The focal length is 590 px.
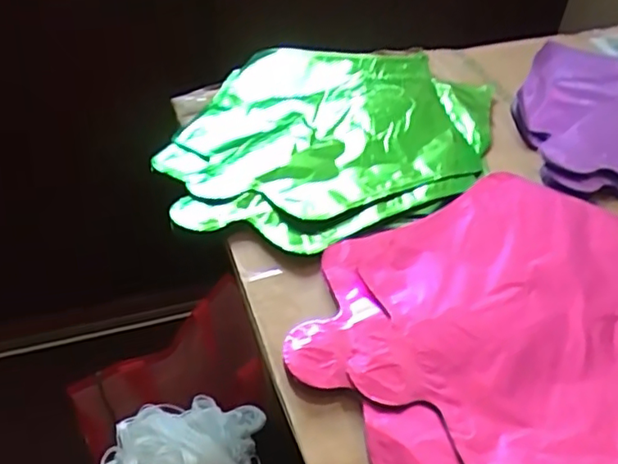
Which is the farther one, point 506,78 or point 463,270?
point 506,78

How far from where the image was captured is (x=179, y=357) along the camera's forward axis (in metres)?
0.822

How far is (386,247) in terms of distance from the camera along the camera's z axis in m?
0.395

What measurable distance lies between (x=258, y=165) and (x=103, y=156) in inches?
16.95

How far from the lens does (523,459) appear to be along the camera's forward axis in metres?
0.296

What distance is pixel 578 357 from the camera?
1.127ft

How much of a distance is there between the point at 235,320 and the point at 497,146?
1.496 feet

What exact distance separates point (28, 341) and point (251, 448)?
0.907 metres

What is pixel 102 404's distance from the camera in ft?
2.552

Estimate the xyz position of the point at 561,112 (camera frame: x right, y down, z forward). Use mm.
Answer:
(229, -108, 538)

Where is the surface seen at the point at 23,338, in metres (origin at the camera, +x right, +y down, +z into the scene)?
(-0.595, 0.221, 1.239)

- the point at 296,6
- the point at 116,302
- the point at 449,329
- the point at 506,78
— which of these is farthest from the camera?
the point at 116,302

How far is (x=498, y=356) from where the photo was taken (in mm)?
338

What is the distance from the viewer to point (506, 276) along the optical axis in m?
0.379

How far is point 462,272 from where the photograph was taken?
0.382 metres

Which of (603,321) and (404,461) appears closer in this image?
(404,461)

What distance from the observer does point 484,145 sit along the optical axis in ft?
1.643

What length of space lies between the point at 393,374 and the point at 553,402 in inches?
3.44

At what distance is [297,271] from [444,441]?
14.1 cm

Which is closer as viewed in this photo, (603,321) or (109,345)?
(603,321)

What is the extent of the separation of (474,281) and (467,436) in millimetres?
106

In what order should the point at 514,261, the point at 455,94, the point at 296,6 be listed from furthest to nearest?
the point at 296,6 → the point at 455,94 → the point at 514,261

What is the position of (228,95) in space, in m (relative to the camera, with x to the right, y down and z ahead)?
(-0.074, -0.124, 0.543)
